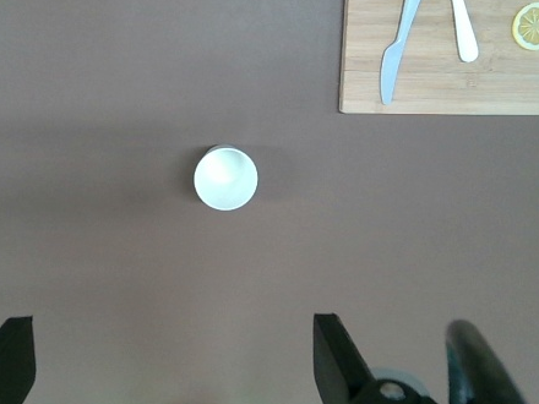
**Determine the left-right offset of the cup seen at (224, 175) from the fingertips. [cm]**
right: 4.0

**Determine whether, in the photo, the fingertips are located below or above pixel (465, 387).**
above

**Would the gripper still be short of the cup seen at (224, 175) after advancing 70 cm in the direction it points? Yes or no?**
no

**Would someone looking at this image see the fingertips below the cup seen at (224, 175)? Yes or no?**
yes

